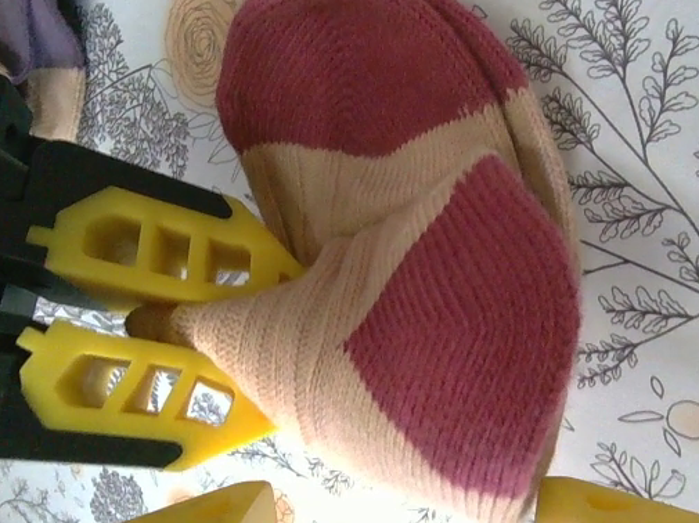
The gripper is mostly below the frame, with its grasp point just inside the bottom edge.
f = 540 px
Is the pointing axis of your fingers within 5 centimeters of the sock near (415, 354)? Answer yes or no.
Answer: yes
